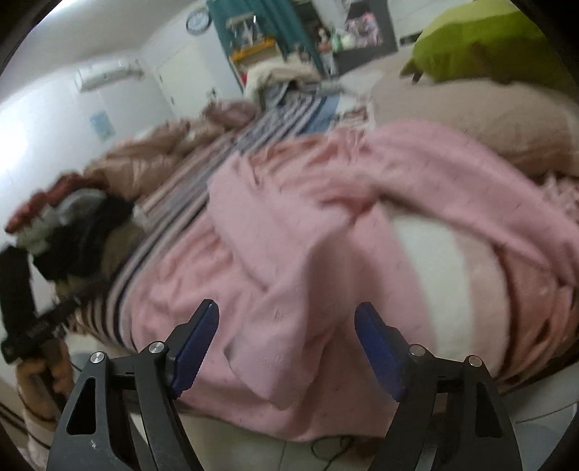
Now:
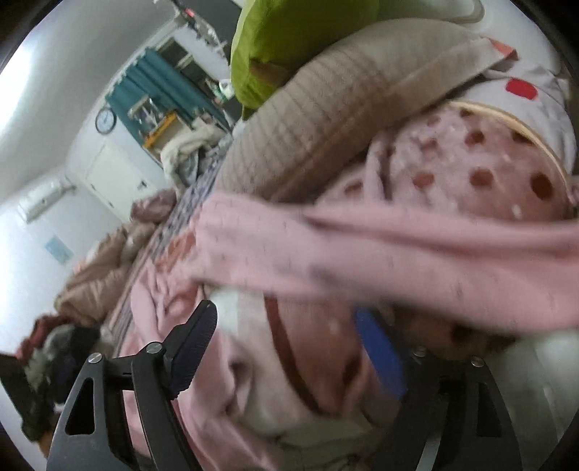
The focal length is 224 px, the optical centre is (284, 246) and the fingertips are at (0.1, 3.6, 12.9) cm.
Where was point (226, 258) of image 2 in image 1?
[441, 189]
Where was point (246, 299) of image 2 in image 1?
[467, 241]
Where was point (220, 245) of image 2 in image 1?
[435, 174]
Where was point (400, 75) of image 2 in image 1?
out of view
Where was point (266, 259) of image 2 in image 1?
[507, 214]
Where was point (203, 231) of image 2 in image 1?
[402, 150]
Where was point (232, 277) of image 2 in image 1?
[447, 211]
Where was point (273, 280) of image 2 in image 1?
[505, 235]
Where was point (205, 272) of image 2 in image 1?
[410, 191]
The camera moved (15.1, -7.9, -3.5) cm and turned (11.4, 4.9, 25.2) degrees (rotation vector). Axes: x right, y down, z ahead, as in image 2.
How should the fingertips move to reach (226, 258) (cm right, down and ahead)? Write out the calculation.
Same point in image 1: (441, 189)
Lens distortion: too large to triangulate
Depth by eye: about 20.8 cm
Right of the camera = (x - centre x) * depth / focal length = (226 - 284) * 20.8 / 224 = -5.4 cm
Down from the camera = (y - centre y) * depth / focal length = (258 - 246) * 20.8 / 224 = 1.1 cm
Offset = (right, down, depth) - fingertips = (-5.4, 1.1, 20.8) - (0.1, 3.6, 12.9) = (-5.5, -2.5, 7.9) cm
Between the fingers? no
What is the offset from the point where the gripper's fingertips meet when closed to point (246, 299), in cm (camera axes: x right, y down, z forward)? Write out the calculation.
Same point in image 1: (467, 241)
Lens distortion: too large to triangulate
Depth by eye: about 17.8 cm
Right of the camera: about -3.1 cm
Down from the camera: about 4.4 cm
Offset = (right, down, depth) - fingertips = (-3.1, 4.4, 17.8) - (0.1, 3.6, 12.9) = (-3.2, 0.8, 4.9) cm
Between the fingers? no
